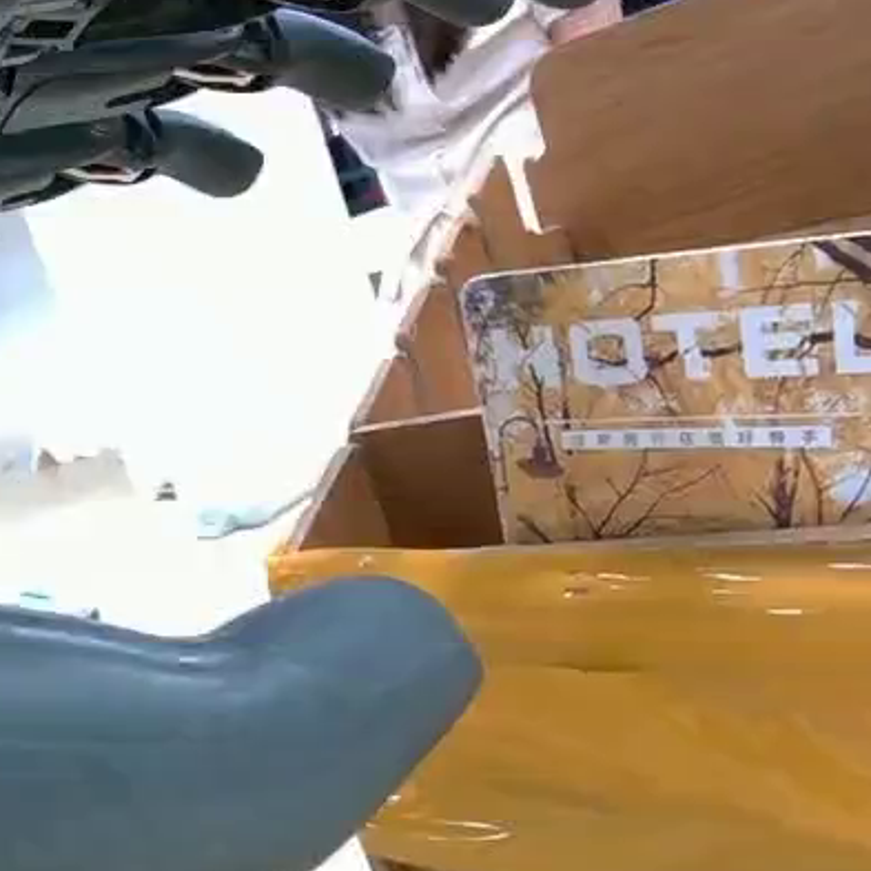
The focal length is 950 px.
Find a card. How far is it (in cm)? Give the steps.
Position in the image: (714, 388)
Edges: (698, 251), (716, 527)
Span in the image = sqrt((716 - 698)^2 + (527 - 251)^2) = 277 px
Real span: about 3.4 cm
Distance from the camera = focal length * real span / span in the image = 950 * 3.4 / 277 = 11.7 cm
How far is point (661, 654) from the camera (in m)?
0.119
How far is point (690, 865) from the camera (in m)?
0.130
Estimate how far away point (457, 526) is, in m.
0.166
